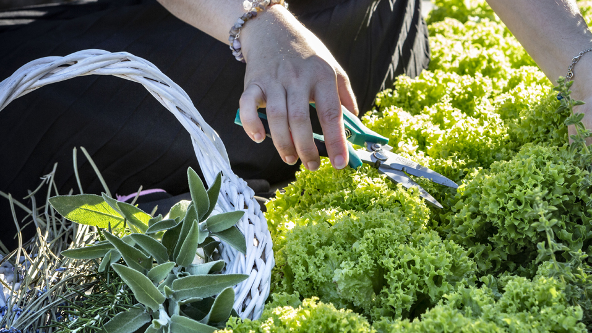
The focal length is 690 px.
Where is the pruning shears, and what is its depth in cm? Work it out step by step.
Pixel: (376, 155)
Edge pixels: (237, 112), (456, 188)
Size in the image = √((456 − 237)² + (188 − 112)²) = 232 px
Real size ≈ 19.6 cm
Distance from the camera = focal length × real size ÷ size in the image = 690 × 19.6 ÷ 232 = 58.3 cm
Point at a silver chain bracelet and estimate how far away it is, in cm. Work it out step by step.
Pixel: (573, 64)
Edge pixels: (558, 99), (591, 48)
Size in the image = √((591 − 558)² + (99 − 48)²) = 61 px
Real size ≈ 5.0 cm
Distance from the camera = focal length × real size ÷ size in the image = 690 × 5.0 ÷ 61 = 56.6 cm
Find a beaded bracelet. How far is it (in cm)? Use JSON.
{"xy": [250, 15], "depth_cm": 55.0}
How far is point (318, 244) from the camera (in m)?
0.506
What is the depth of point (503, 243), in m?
0.518
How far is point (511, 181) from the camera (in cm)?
51.8
